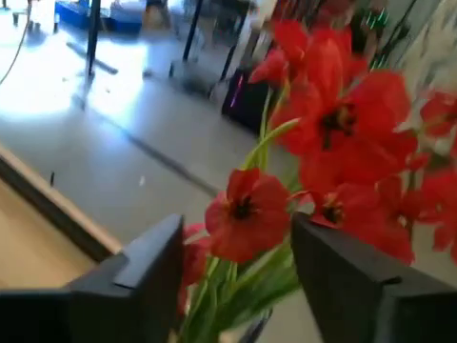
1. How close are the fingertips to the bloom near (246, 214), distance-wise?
0.4 centimetres
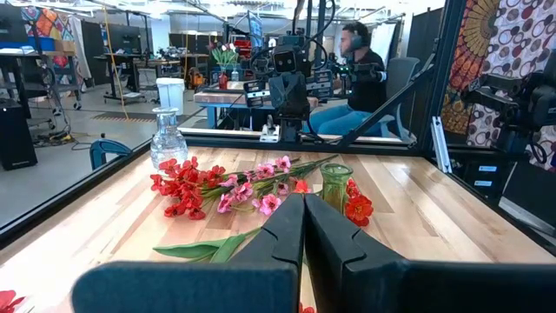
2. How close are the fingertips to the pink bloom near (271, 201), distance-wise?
35.2 centimetres
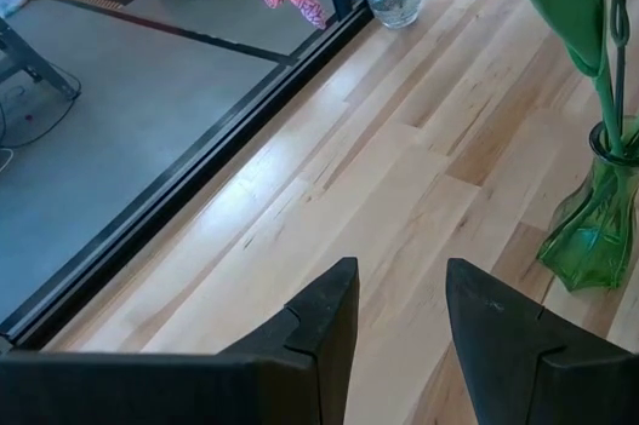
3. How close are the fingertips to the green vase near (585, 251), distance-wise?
20.8 centimetres
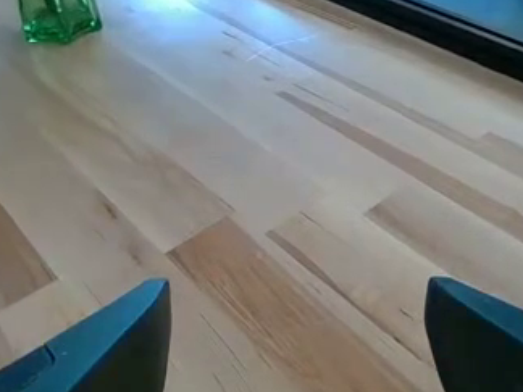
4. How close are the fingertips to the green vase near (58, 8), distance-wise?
37.3 centimetres
